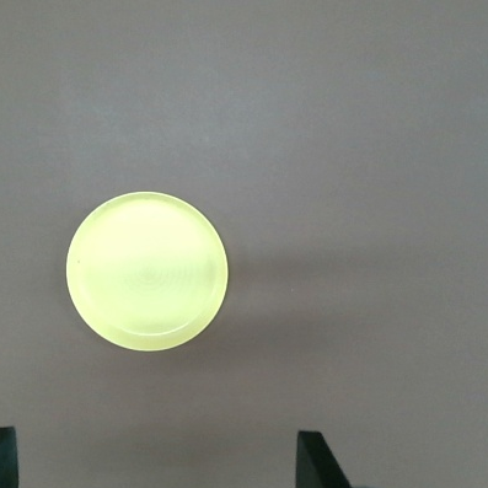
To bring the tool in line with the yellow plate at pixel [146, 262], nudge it left.
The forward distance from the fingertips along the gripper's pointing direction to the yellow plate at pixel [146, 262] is 399 millimeters.
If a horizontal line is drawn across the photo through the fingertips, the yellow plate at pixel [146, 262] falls above it.
